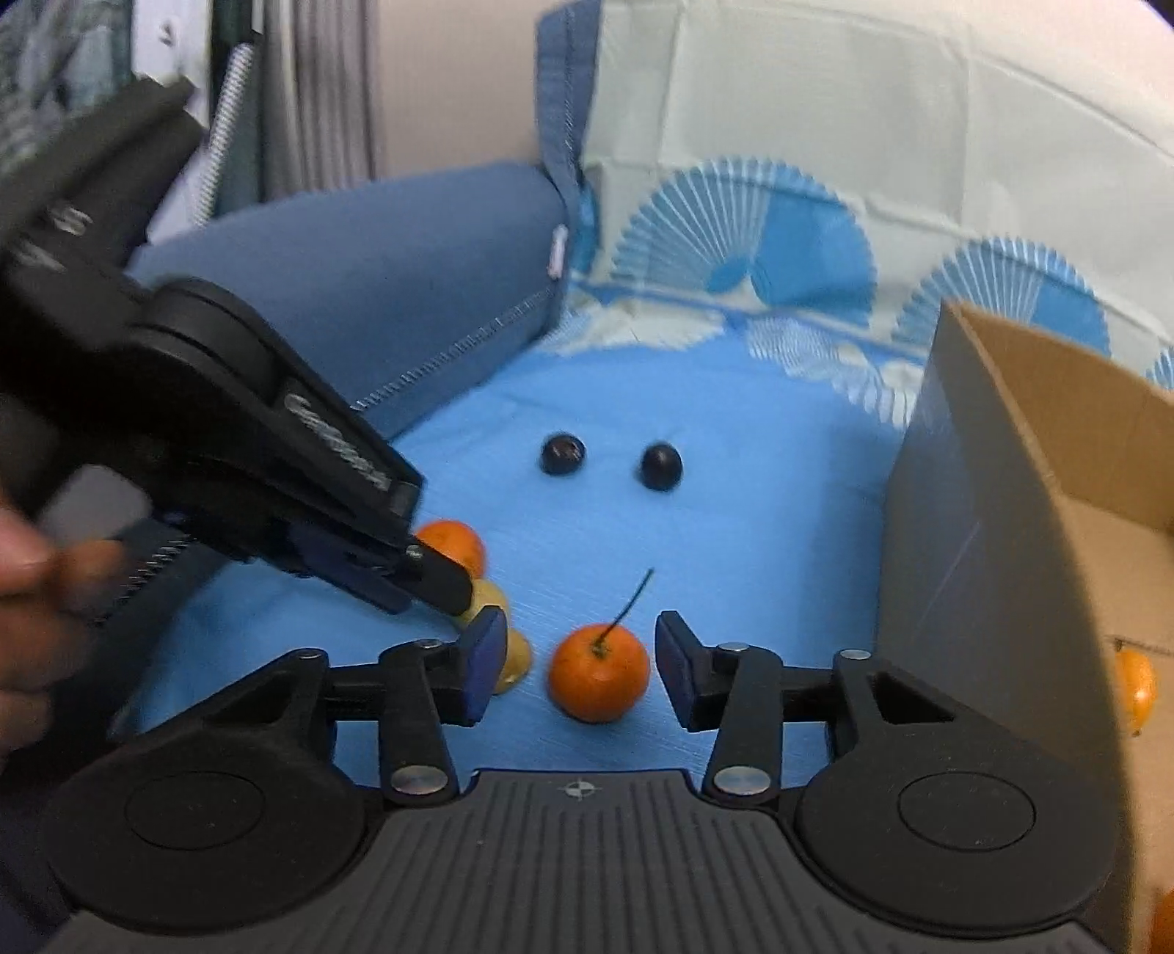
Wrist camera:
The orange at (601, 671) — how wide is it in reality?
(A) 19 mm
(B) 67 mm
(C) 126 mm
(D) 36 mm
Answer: D
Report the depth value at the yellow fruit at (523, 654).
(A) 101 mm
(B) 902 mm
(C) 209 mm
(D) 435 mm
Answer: C
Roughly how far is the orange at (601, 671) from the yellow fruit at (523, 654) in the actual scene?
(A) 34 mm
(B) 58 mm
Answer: A
